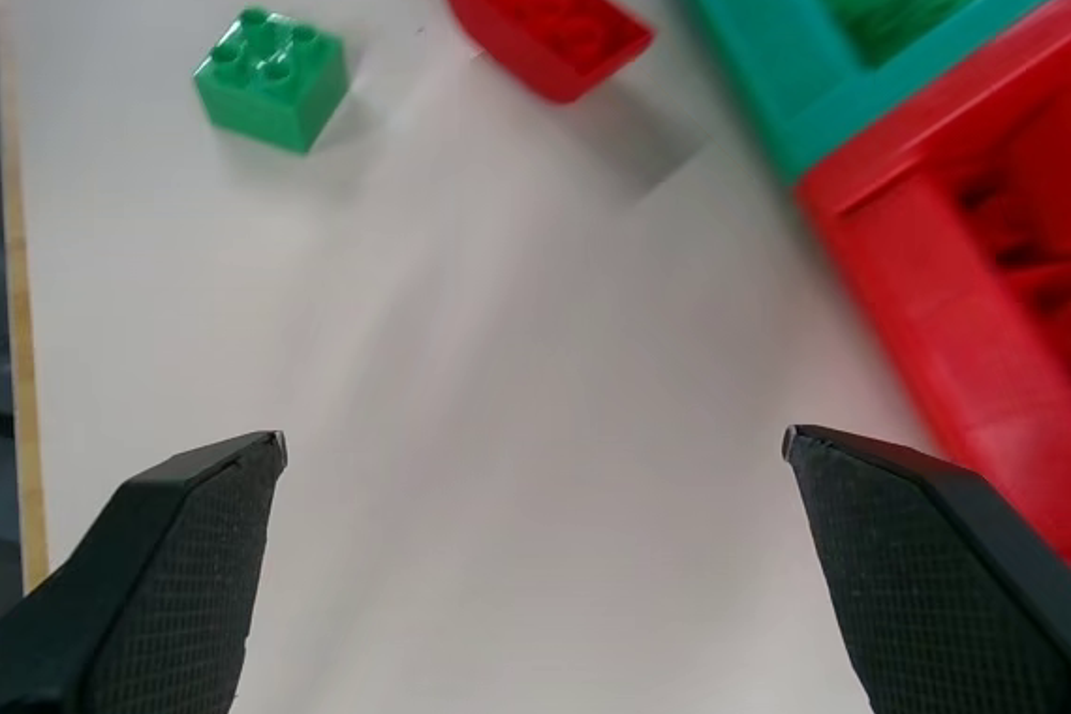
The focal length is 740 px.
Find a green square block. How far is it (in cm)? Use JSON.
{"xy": [273, 77], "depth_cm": 21.3}
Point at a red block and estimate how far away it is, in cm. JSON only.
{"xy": [545, 15], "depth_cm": 22.4}
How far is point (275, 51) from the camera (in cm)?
21.7
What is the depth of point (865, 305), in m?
0.19
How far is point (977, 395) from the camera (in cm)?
17.3
